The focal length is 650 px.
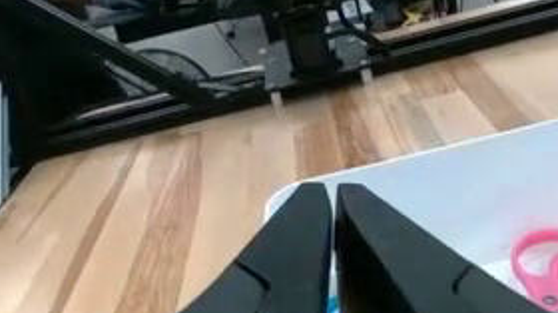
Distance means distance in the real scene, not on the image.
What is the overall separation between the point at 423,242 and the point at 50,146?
77.1 cm

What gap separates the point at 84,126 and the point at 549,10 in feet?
1.911

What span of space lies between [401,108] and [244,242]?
0.798ft

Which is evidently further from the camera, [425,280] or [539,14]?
[539,14]

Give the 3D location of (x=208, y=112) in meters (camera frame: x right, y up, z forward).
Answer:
(-0.085, 0.053, 0.773)

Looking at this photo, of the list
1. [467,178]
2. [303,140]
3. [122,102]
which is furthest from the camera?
[122,102]

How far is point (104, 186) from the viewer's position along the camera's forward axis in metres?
0.666

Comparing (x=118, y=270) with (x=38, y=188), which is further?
(x=38, y=188)

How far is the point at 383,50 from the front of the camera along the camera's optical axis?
0.764m

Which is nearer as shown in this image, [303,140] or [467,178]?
[467,178]

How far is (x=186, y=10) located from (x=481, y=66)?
1.059ft

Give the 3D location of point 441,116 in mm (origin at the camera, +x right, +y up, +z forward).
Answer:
(152, 38, 607)

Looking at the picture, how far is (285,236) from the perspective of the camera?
0.276 feet

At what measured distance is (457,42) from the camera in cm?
75.0

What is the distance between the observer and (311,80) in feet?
2.432

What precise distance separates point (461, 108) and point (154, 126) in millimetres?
363

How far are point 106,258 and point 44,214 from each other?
147 mm

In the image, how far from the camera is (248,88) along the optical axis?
76.6cm

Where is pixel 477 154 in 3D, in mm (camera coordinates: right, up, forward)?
(111, 2, 365)

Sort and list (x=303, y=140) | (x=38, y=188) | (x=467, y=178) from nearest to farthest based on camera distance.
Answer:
(x=467, y=178), (x=303, y=140), (x=38, y=188)

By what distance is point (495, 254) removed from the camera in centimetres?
38.8

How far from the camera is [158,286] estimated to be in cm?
47.3

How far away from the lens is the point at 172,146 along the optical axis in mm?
724
